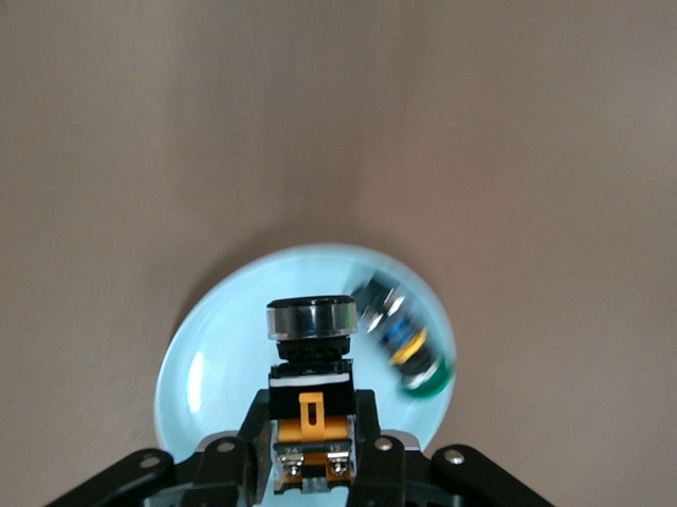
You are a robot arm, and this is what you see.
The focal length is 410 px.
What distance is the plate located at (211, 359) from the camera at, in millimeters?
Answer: About 246 mm.
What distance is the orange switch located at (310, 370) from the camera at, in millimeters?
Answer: About 142 mm.
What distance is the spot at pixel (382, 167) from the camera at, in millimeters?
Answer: About 249 mm.
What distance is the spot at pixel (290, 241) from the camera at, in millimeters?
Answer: About 245 mm.
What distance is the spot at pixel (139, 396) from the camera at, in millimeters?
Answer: About 242 mm.
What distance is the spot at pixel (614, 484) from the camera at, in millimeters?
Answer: About 373 mm.
